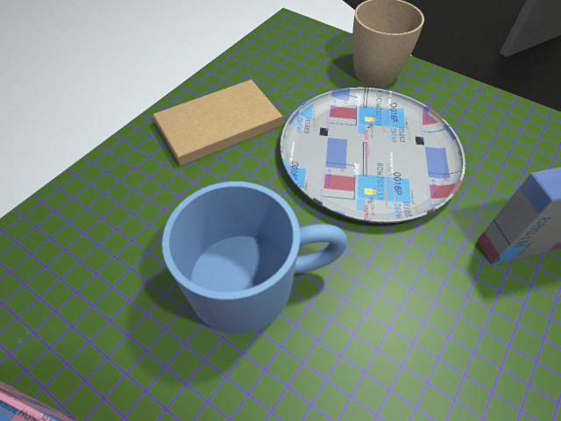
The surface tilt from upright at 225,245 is 89 deg.
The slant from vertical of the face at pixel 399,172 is 90 deg.
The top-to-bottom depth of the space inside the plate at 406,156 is 0.9 cm.
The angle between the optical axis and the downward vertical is 35 deg.
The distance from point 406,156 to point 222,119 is 15.1 cm.
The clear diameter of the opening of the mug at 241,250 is 6.4 cm.
